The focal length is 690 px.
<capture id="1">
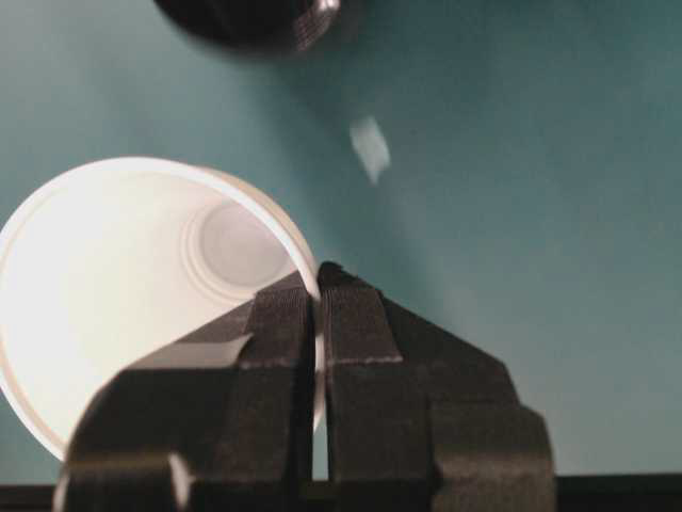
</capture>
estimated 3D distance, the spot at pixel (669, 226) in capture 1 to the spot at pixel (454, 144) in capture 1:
3.6 inches
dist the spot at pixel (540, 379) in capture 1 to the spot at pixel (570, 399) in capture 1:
0.6 inches
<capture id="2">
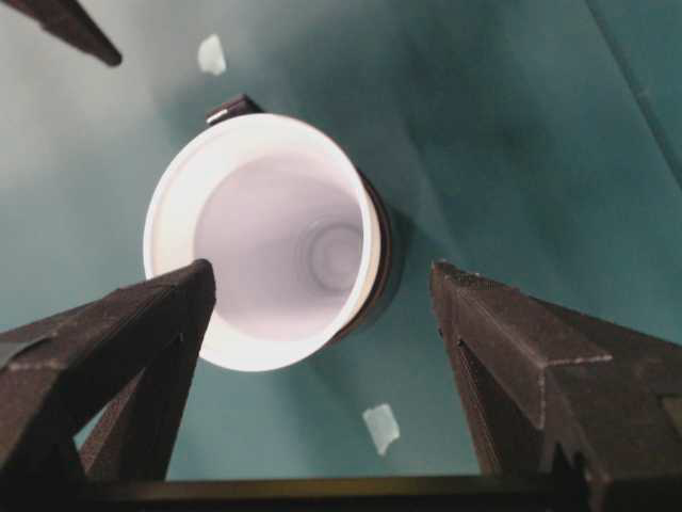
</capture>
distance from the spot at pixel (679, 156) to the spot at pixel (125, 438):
9.6 inches
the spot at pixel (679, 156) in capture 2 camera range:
10.8 inches
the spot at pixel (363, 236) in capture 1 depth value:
11.7 inches
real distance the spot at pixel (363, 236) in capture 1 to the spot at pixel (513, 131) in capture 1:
2.9 inches
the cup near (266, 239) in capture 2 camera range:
10.5 inches
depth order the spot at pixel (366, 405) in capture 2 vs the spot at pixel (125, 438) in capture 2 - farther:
The spot at pixel (366, 405) in capture 2
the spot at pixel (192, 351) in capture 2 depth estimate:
5.7 inches
